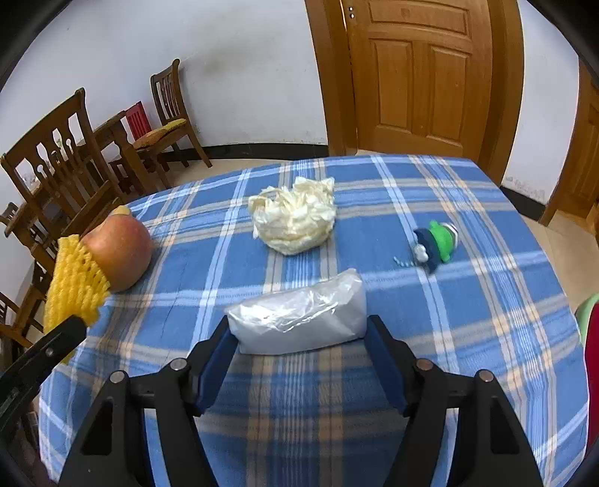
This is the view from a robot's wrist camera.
Kindly provide the distance between the apple at column 120, row 251 and the point at column 395, row 149. [centimetres] 144.5 cm
Kindly provide the distance between the crumpled paper ball at column 294, row 219 and the point at column 121, row 314. [centimetres] 17.0 cm
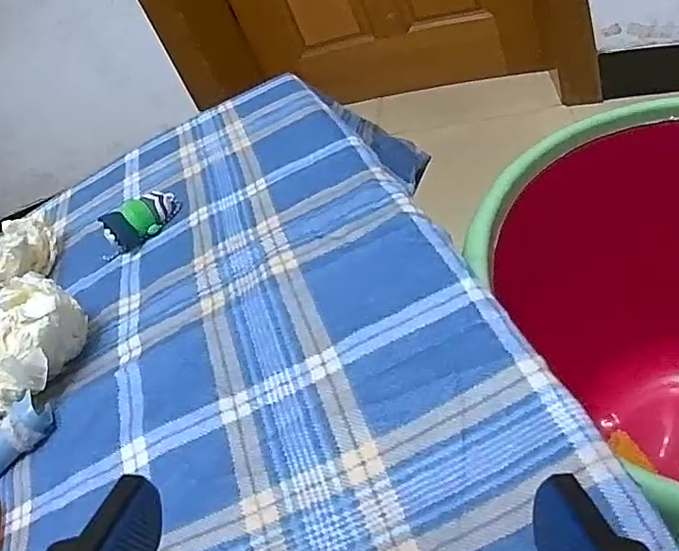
Kindly provide the distance between the point at column 499, row 250 and the point at column 364, row 299. [centimetres] 7.9 cm
Kindly provide the distance between the point at column 560, row 86 and the point at column 459, row 169. [centimetres] 34.3 cm
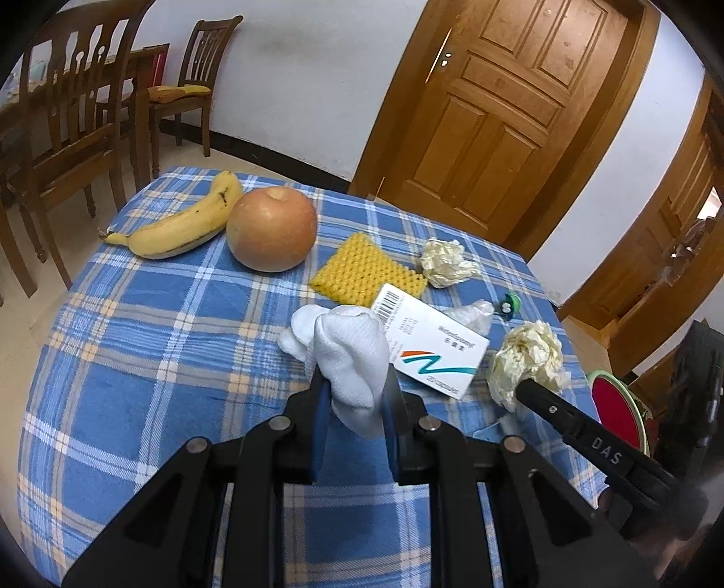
Kindly provide the distance between the point at column 356, row 291 and the blue checked tablecloth at column 150, row 389. [centimetres] 16.5 cm
Kindly provide the distance between the white cloth wad at column 349, row 358 and the apple at column 272, row 229. [centimetres] 11.7 cm
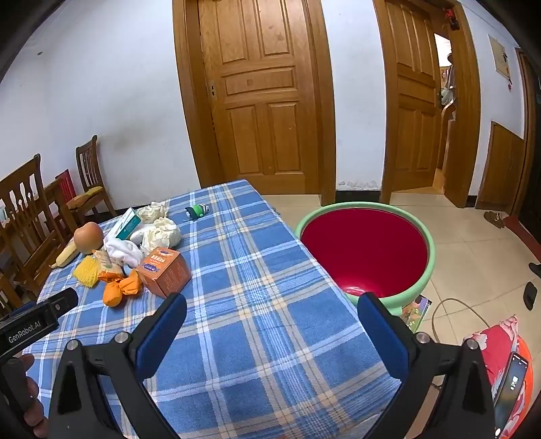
Kindly provide the distance between the point at column 348, row 181 and the orange box at column 166, row 270. [centimetres] 137.5 cm
Kindly provide the distance between the point at column 158, row 239 and the point at column 335, row 244. [centimetres] 35.3 cm
